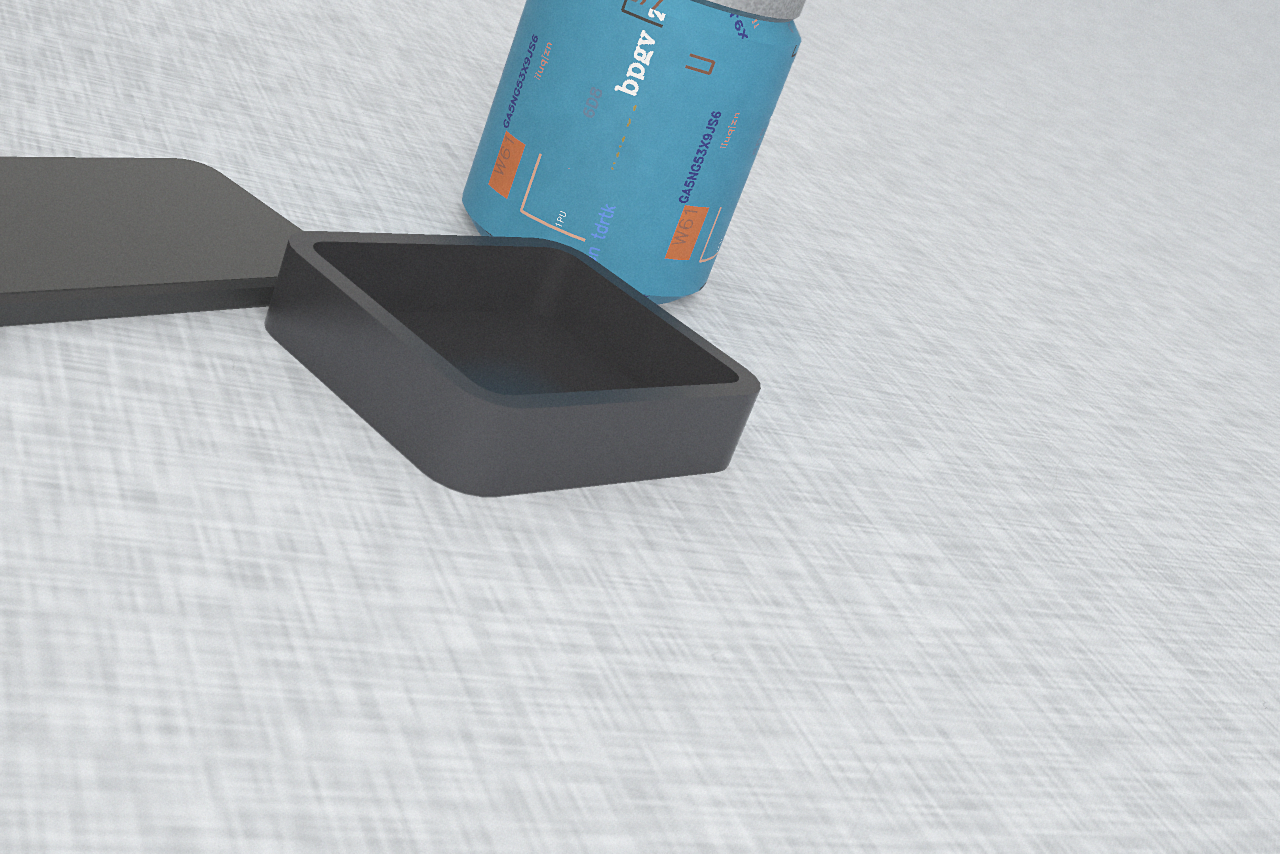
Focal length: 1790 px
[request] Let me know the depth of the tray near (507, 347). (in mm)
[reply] approx. 474 millimetres
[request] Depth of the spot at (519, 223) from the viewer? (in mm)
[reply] approx. 534 millimetres
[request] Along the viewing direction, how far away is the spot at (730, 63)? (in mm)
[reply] approx. 513 millimetres
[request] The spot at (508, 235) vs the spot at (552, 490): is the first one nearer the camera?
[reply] no
